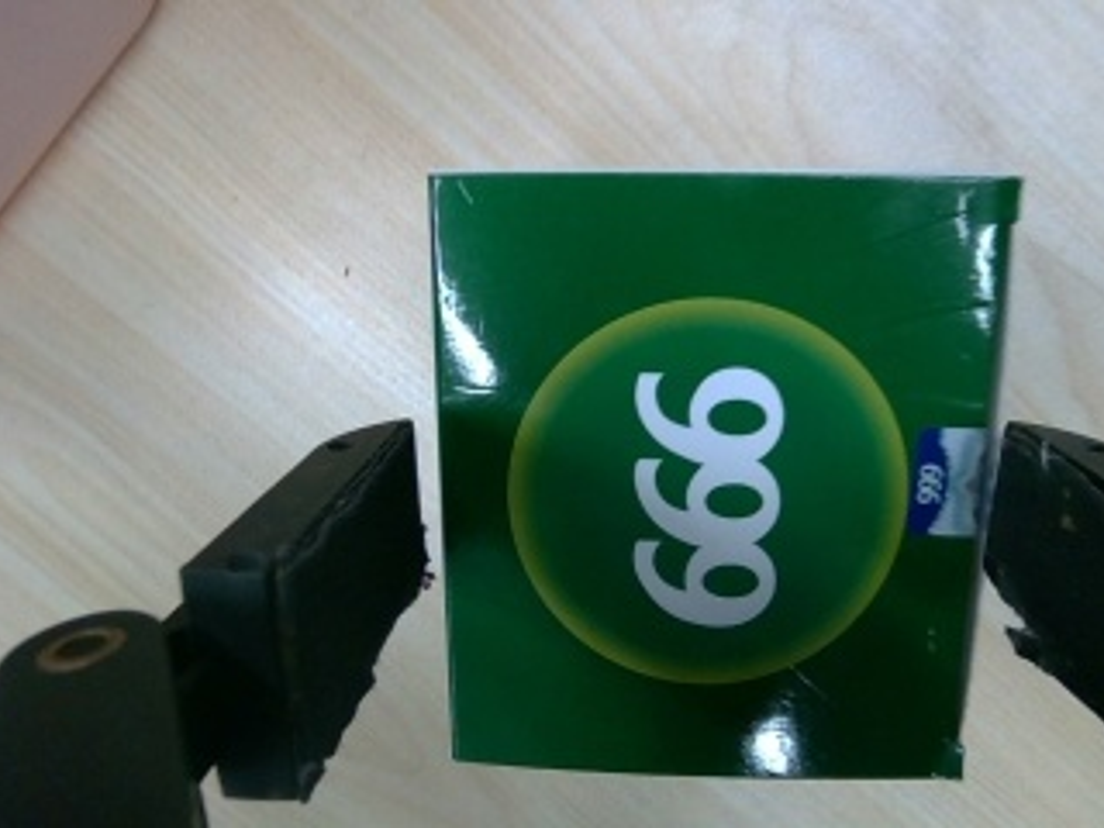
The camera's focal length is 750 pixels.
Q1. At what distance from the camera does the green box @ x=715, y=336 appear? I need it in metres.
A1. about 0.097m

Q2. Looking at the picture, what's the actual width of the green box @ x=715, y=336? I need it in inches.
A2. about 2.5in

